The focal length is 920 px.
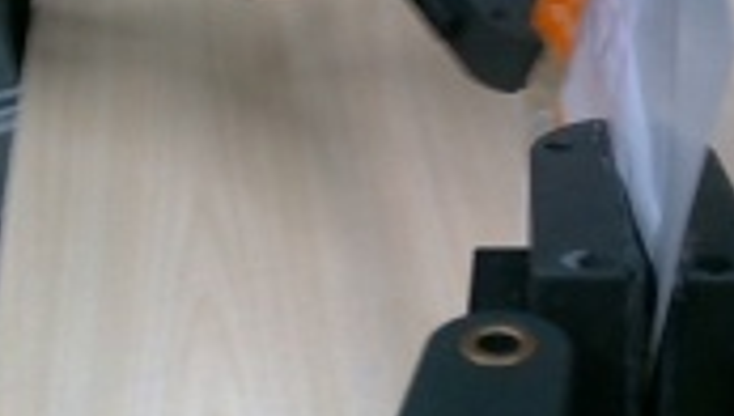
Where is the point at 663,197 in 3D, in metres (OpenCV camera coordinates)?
(0.027, -0.001, 0.080)

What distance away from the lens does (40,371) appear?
1.002ft

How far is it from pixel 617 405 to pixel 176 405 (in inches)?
8.84

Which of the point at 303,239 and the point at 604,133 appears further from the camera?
the point at 303,239

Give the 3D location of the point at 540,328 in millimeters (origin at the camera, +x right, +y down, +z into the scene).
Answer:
(14, 9, 72)

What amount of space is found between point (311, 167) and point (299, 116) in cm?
2.7

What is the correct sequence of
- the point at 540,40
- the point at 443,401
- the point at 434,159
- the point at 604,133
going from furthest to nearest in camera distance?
the point at 434,159 > the point at 540,40 > the point at 604,133 > the point at 443,401

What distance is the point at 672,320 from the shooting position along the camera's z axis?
7.6 cm

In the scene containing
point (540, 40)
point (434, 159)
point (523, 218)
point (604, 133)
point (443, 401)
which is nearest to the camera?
point (443, 401)

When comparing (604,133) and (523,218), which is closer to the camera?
(604,133)

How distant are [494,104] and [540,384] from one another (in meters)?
0.272

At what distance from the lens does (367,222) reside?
1.019ft

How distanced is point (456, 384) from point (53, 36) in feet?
1.258

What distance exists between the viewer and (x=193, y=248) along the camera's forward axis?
32.1 cm

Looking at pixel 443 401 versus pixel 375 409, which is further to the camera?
pixel 375 409

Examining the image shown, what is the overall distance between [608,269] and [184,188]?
27.7 centimetres

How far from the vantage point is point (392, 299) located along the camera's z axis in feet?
0.950

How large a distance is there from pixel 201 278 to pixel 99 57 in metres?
0.132

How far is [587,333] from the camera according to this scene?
3.00 inches

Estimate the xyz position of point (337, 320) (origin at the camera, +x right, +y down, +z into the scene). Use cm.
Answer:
(-0.8, 3.4, 29.0)

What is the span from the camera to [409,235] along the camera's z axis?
30.3 cm

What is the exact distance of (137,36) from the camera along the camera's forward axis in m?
0.401

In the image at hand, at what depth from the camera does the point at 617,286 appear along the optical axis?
7.5 cm
